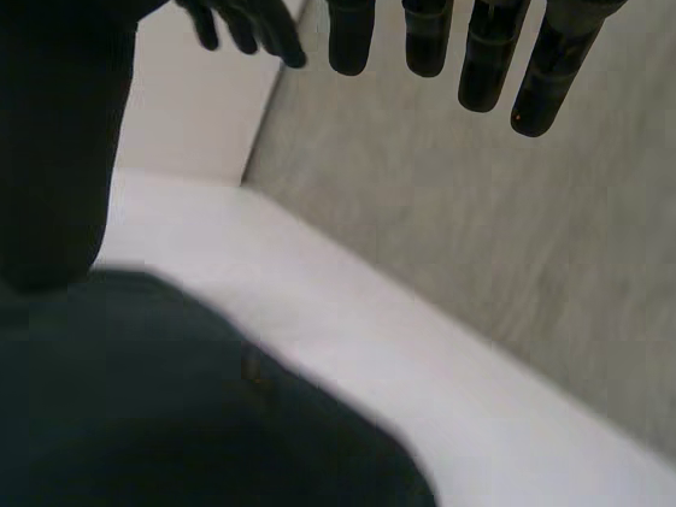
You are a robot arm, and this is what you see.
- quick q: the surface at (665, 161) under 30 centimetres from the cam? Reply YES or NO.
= NO
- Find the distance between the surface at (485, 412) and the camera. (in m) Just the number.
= 0.499
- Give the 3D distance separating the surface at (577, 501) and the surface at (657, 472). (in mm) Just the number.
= 151
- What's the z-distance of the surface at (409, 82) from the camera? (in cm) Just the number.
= 72.3
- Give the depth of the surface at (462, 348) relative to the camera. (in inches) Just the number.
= 24.1
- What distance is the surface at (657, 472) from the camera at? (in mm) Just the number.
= 506
